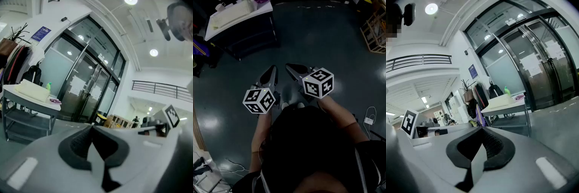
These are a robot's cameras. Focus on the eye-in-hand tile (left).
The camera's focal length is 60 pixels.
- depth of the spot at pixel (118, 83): 333.2 cm
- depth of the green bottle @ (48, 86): 67.7 cm
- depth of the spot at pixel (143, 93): 340.8 cm
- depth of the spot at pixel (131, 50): 295.1 cm
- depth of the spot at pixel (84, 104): 212.7 cm
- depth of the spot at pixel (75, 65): 160.7 cm
